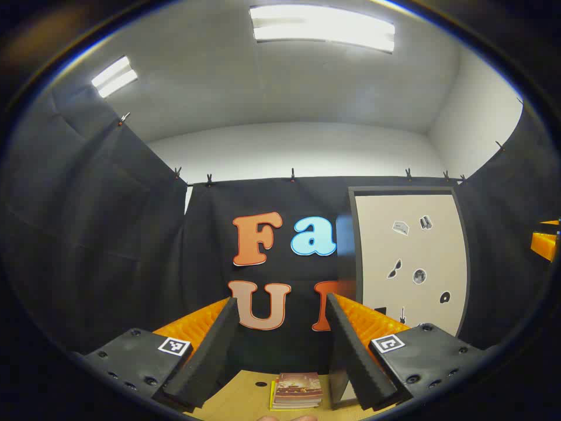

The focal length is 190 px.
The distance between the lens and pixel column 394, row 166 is 1.69 metres.
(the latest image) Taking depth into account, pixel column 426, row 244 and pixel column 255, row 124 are 2.37 metres apart.
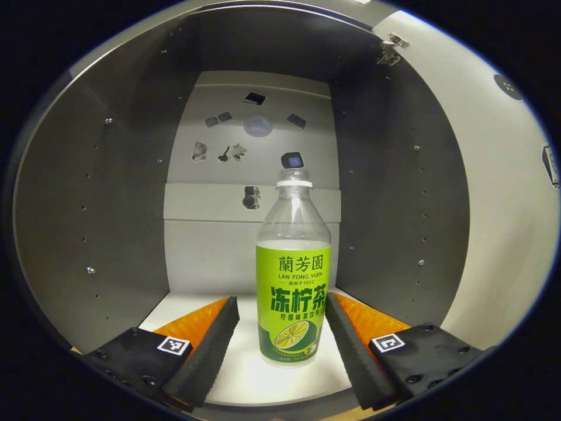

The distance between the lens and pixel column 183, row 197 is 0.32 metres.
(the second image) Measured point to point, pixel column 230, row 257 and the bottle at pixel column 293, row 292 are 0.25 metres apart.
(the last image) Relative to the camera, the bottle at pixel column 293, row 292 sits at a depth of 0.11 metres.
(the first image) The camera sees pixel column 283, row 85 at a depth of 1.55 metres.
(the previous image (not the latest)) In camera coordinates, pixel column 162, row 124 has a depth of 1.96 metres.
